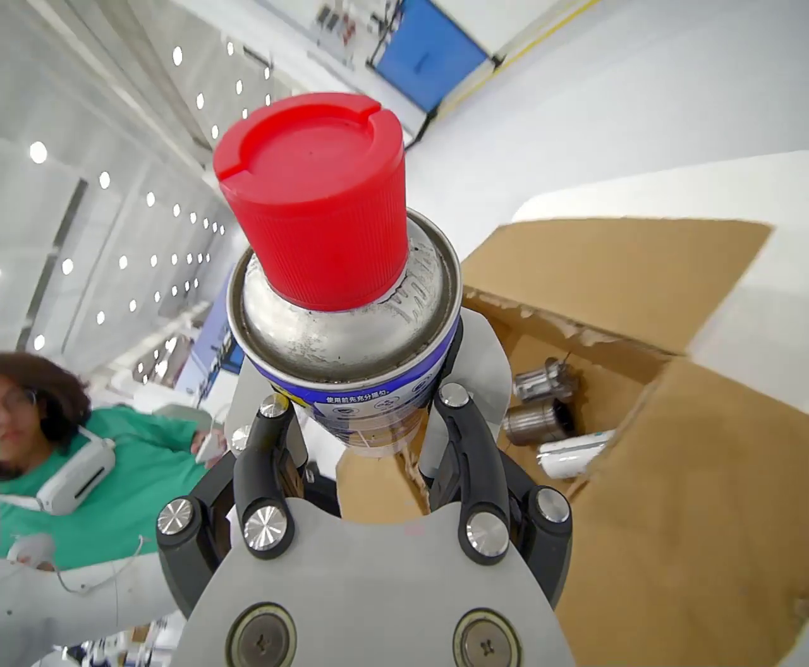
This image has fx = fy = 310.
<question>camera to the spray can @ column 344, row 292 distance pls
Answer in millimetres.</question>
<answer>63 millimetres.</answer>
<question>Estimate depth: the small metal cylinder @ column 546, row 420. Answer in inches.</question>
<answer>13.3 inches.</answer>
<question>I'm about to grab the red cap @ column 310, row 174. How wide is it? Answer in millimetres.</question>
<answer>29 millimetres.</answer>
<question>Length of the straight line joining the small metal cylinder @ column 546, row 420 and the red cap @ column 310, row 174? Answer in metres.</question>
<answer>0.375 metres.</answer>
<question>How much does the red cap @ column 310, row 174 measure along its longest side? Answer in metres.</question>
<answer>0.042 metres.</answer>
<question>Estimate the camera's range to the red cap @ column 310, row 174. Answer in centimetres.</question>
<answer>4.9 centimetres.</answer>
